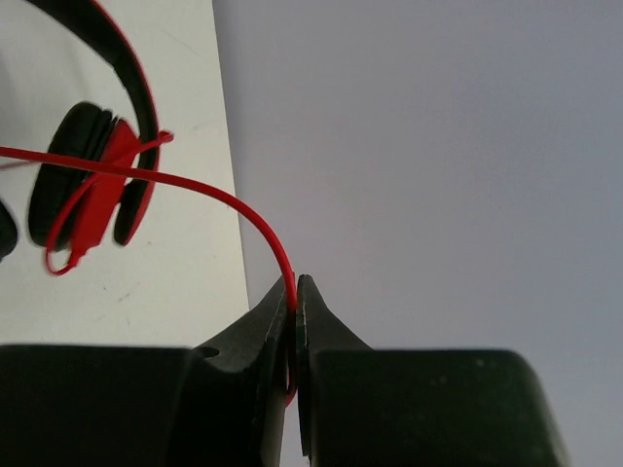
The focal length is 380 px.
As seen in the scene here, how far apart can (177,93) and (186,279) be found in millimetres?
246

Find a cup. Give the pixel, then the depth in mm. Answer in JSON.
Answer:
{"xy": [92, 185], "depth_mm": 195}

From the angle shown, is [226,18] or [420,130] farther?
[226,18]

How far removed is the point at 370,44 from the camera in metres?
0.446

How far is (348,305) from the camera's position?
0.606m

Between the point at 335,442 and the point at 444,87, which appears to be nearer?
the point at 335,442

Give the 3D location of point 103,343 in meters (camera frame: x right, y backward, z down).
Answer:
(-0.236, -0.428, 0.119)

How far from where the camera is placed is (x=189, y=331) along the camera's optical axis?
554 mm

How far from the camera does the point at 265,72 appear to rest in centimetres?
51.8

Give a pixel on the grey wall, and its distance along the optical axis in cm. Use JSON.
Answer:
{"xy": [438, 146], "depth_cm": 45.6}

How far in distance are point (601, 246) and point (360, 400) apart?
506 millimetres

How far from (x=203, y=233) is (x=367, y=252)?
0.239 m

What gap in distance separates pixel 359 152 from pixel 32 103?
352mm

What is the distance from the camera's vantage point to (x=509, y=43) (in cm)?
38.6

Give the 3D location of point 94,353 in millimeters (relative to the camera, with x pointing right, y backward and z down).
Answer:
(-19, -34, 10)

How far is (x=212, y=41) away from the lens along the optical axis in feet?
1.680

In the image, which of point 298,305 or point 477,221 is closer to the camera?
point 298,305

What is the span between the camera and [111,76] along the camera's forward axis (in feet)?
1.278

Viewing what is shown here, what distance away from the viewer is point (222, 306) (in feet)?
2.031
